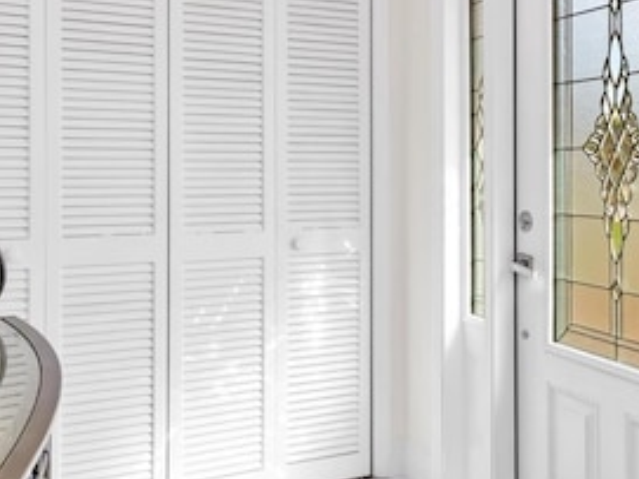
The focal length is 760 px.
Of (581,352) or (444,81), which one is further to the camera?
(444,81)

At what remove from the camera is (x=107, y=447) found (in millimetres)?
2879

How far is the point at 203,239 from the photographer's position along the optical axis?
291 centimetres

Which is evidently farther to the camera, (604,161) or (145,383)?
(145,383)

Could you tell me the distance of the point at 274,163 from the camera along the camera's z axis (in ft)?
9.78

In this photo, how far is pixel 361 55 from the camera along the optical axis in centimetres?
306

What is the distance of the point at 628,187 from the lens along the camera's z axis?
6.83 feet

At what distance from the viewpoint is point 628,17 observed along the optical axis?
204cm

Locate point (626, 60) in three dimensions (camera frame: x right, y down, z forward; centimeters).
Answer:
(88, -51, 206)

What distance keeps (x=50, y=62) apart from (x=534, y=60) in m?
1.63

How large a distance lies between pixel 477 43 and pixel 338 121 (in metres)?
0.65

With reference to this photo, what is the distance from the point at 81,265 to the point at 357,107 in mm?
1183

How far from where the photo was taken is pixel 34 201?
2.70m

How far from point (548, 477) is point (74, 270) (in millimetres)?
1742

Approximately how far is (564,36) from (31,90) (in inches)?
69.8

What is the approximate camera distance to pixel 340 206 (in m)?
3.10

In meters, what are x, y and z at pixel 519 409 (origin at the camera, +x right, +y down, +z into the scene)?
(0.70, 0.58, 2.65)

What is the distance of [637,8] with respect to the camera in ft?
6.56

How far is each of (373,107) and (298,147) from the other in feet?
1.18

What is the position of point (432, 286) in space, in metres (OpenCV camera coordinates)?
(0.44, 0.18, 2.94)
